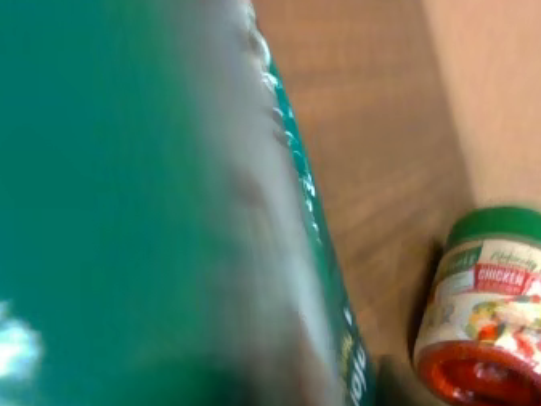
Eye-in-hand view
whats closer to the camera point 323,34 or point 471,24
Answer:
point 323,34
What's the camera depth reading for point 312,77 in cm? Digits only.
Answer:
22.0
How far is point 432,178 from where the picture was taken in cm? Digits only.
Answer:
29.7
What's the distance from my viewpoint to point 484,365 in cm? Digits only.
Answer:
22.1
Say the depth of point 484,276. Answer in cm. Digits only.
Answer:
22.3
